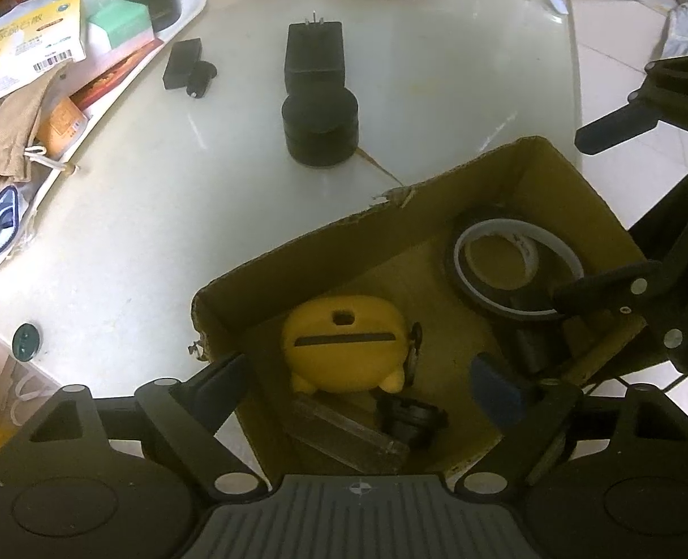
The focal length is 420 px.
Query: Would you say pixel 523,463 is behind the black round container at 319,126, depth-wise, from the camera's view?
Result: No.
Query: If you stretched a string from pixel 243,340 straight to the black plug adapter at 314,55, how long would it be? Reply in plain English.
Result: I get 10.1 inches.
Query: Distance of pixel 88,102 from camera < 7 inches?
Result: No.
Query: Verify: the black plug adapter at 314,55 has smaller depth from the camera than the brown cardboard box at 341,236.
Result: No.
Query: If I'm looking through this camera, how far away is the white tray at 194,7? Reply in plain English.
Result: Maybe 16.1 inches.
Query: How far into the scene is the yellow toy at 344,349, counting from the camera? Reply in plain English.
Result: Approximately 8.6 inches.
